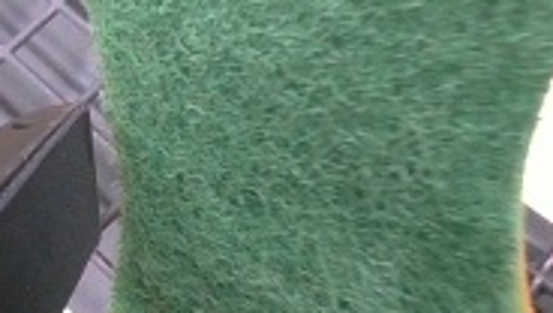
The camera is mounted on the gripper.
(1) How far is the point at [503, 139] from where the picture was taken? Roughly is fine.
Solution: 81 mm.
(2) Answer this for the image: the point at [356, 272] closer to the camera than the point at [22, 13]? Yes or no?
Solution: Yes.
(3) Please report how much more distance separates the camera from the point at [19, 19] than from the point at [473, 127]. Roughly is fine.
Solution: 112 mm.
